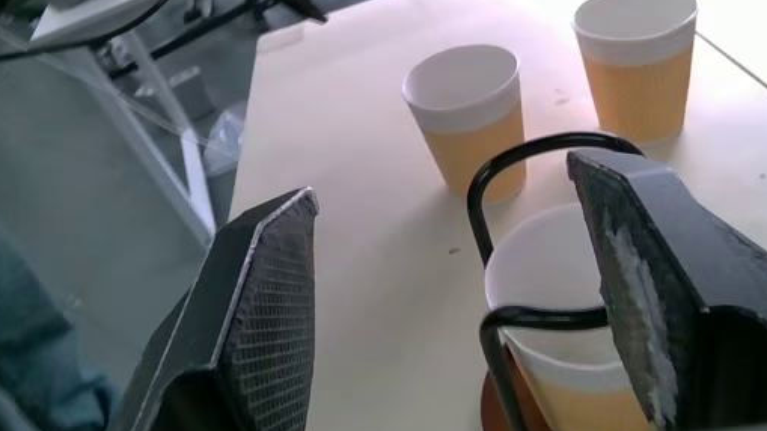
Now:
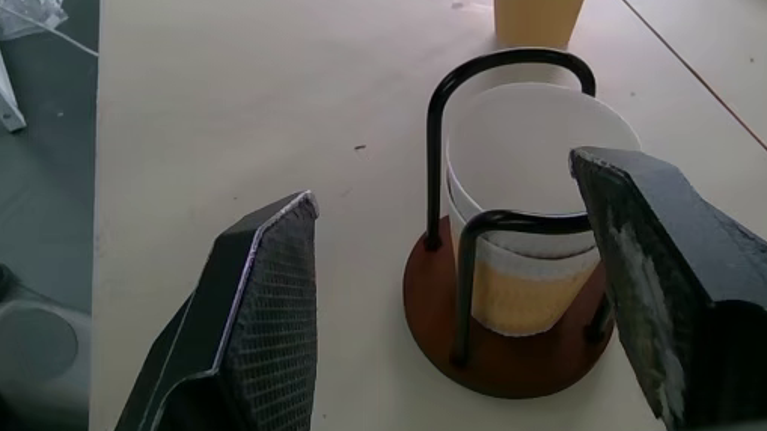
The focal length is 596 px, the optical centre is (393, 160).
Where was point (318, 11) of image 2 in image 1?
hidden
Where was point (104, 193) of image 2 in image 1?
hidden
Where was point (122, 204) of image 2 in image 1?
hidden
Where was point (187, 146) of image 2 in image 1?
hidden
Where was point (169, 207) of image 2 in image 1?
hidden
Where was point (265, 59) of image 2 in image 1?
[370, 171]
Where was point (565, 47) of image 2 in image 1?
[676, 131]
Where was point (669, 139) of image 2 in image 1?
out of view
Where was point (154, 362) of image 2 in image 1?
on the gripper
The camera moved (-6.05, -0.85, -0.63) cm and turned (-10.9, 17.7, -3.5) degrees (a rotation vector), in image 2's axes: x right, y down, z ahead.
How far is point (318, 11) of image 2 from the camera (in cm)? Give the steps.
Same point in image 1: hidden, so can't triangulate
Depth by eye ≈ 46.9 cm
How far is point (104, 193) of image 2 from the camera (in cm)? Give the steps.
Same point in image 1: hidden, so can't triangulate
Depth by eye ≈ 34.7 cm
